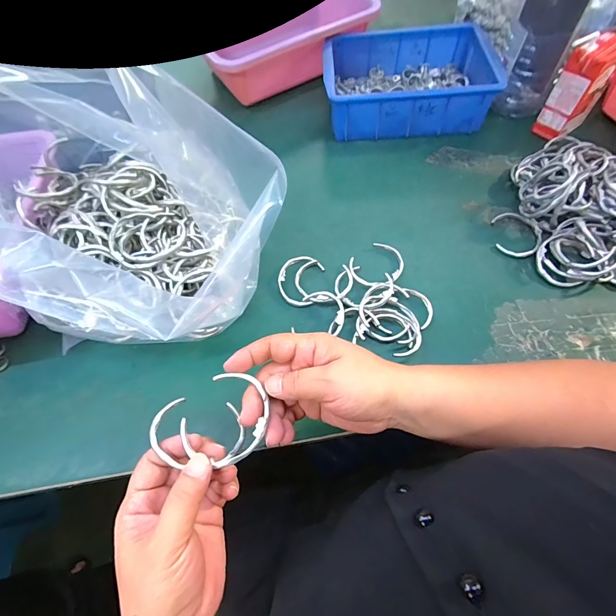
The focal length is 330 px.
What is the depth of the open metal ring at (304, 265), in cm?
39.4
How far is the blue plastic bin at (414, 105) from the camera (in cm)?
51.3
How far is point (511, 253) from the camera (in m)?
0.399
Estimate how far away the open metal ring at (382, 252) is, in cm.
39.4
